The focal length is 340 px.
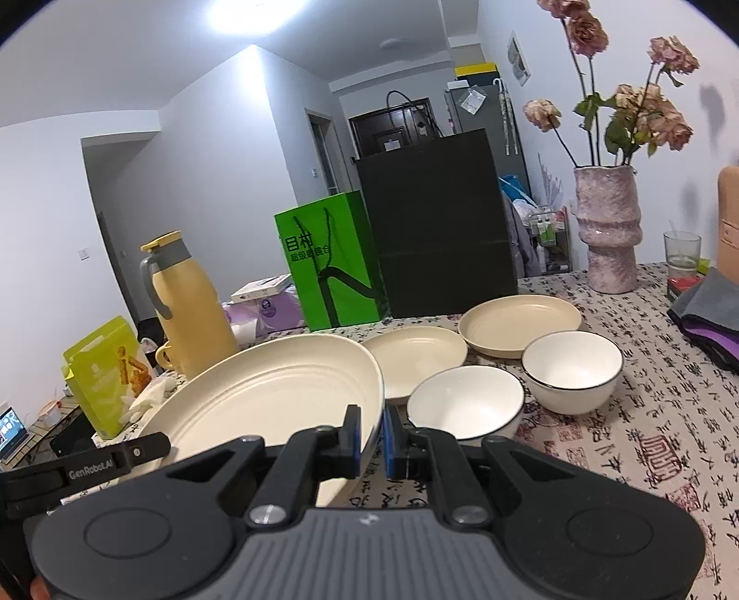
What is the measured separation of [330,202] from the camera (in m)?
0.645

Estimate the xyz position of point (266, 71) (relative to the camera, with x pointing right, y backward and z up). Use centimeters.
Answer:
(-97.3, -240.5, 244.1)

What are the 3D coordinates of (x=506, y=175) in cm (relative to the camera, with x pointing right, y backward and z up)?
(123.2, -270.2, 142.9)

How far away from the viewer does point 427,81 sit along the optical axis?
3839 mm

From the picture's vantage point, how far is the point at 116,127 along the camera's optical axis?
222.0cm

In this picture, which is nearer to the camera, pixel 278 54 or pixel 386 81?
pixel 278 54

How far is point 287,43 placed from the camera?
2.445m

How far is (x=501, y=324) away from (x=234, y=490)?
1.831 feet

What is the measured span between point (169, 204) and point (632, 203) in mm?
3942

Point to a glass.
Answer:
(681, 249)

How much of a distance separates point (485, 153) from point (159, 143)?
12.586 feet

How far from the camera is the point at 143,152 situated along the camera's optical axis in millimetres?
2876

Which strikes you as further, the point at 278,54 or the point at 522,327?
the point at 278,54

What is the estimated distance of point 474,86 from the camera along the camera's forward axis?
2.421 meters

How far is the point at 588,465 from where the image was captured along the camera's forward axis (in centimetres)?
26.1

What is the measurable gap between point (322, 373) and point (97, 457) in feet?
0.507

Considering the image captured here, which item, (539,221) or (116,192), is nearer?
(539,221)

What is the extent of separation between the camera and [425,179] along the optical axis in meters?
0.566

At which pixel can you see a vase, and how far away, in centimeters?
[608,231], 49.5 centimeters
